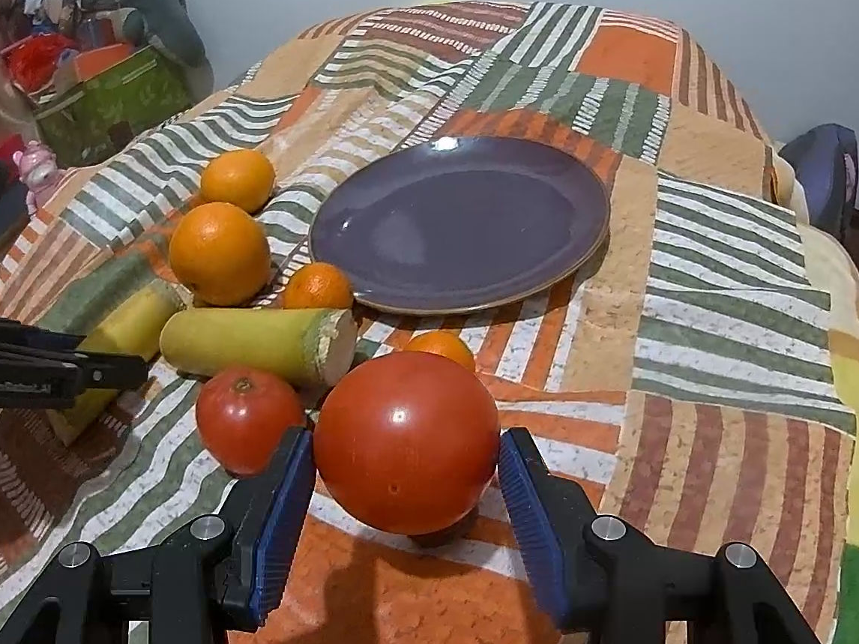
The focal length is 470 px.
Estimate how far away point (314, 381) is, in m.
0.189
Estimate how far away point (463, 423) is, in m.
0.101
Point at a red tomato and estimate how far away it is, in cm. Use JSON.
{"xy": [243, 407], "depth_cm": 17.1}
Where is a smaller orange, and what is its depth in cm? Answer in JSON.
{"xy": [318, 286], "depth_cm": 22.3}
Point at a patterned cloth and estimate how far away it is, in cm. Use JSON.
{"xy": [701, 376], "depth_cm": 19.5}
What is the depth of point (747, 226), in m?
0.261
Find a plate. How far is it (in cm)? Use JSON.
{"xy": [447, 224], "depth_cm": 29.1}
